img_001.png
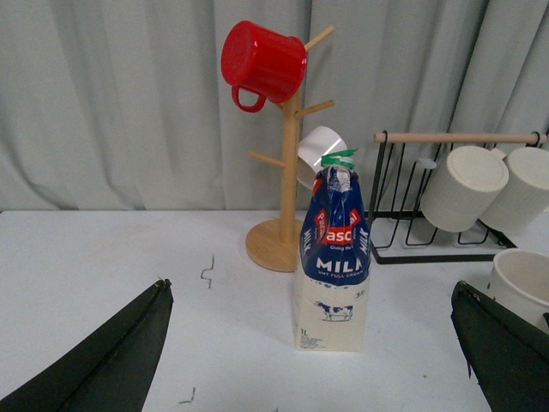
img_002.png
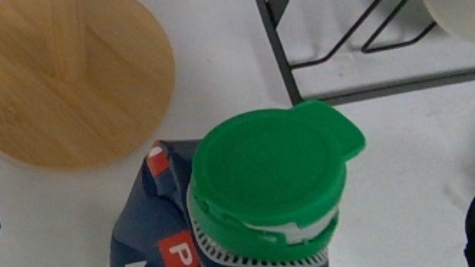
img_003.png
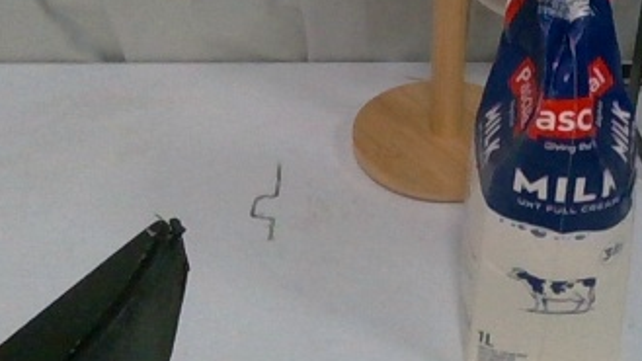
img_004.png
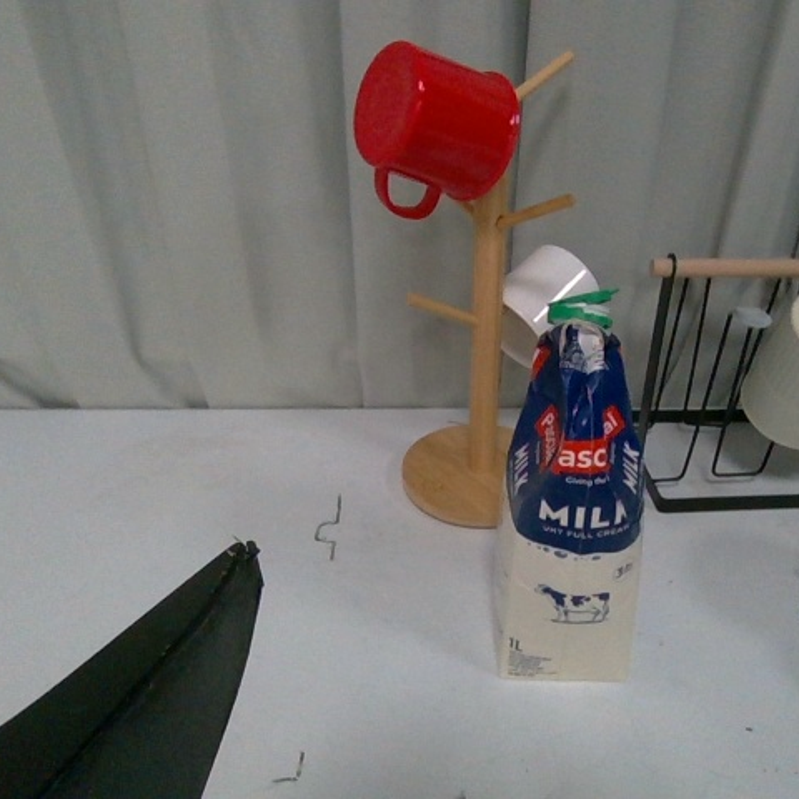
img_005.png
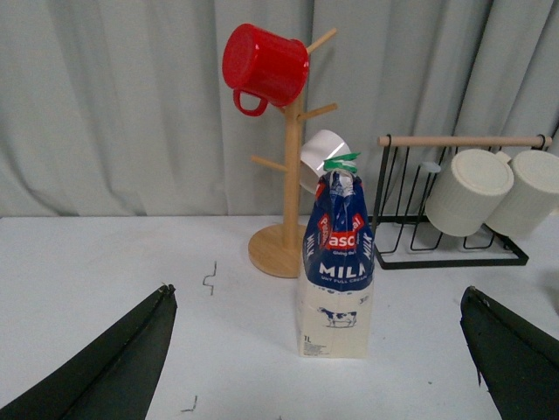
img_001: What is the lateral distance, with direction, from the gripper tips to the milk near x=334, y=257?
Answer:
Right: 4.4 centimeters
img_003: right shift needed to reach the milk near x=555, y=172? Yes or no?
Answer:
Yes
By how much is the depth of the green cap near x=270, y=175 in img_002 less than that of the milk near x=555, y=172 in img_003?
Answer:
19.0 centimeters
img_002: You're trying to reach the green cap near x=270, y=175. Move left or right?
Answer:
Right
